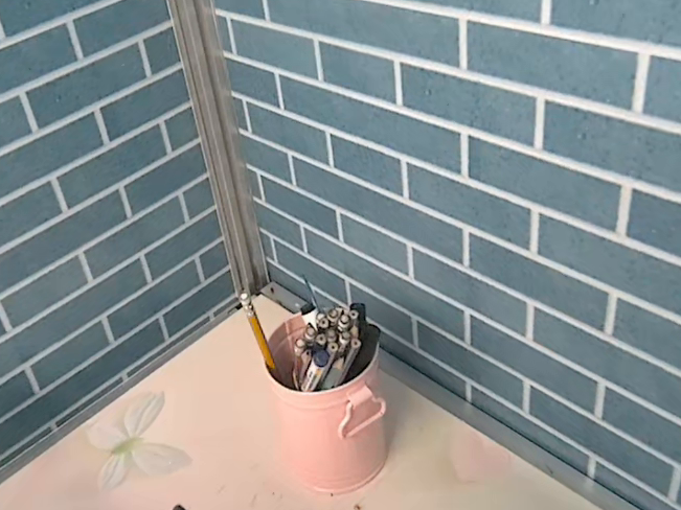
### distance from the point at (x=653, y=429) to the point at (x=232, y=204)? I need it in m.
0.465 metres

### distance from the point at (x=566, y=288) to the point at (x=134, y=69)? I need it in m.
0.438 metres

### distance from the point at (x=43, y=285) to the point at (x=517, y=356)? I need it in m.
0.453 metres

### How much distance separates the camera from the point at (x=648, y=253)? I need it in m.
0.473 metres

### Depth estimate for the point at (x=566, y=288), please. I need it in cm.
53.5 centimetres

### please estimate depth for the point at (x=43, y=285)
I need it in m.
0.682 metres

